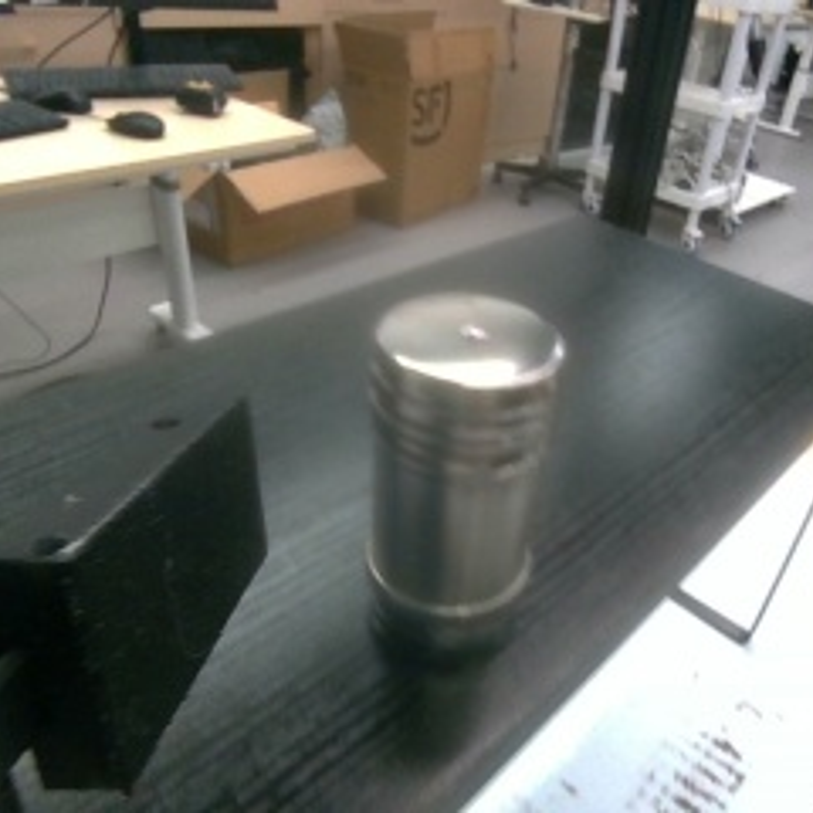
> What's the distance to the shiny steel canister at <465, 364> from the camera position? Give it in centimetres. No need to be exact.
15 centimeters.
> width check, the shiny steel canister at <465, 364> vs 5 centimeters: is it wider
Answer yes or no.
No.
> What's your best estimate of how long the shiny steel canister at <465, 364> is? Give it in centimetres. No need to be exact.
9 centimeters.
